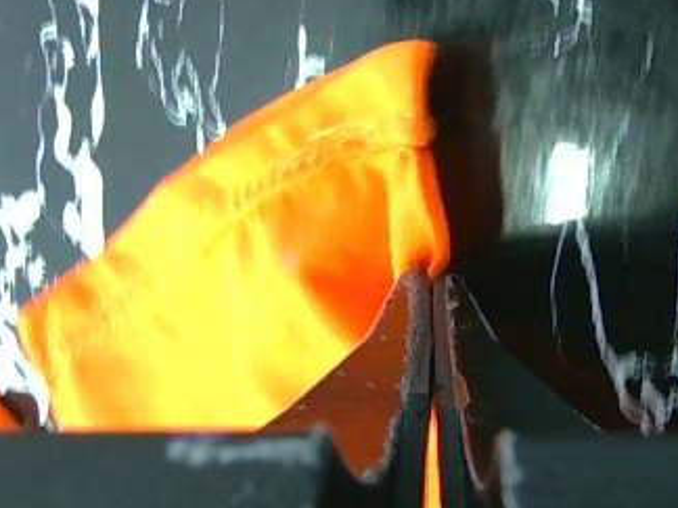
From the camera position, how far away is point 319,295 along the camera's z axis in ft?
0.531

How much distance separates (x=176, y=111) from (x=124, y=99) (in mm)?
18

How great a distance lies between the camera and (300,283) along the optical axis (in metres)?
0.164

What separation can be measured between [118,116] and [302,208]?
2.65 inches

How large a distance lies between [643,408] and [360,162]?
66 mm

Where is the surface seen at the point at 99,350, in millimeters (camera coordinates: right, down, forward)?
(-59, 24, 216)

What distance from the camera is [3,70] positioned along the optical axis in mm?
230

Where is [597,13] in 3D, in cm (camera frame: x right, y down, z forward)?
(4.1, -3.8, 12.3)

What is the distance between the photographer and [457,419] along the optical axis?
83mm

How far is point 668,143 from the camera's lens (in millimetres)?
121

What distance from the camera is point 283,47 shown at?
0.166 metres

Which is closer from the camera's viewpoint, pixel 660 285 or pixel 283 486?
pixel 283 486

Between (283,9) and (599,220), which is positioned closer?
(599,220)

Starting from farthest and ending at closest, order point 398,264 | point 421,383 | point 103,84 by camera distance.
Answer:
point 103,84 → point 398,264 → point 421,383

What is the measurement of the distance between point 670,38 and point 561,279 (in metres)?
0.044

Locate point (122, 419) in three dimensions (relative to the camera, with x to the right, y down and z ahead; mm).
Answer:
(-53, 41, 215)

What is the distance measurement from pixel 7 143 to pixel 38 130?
0.053ft

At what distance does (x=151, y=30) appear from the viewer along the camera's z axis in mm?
189

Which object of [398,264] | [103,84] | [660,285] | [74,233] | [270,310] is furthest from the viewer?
[74,233]

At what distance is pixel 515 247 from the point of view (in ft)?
0.468

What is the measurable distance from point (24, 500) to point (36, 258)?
8.54 inches

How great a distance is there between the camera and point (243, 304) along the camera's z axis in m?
0.178

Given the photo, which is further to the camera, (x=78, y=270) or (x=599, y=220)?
(x=78, y=270)
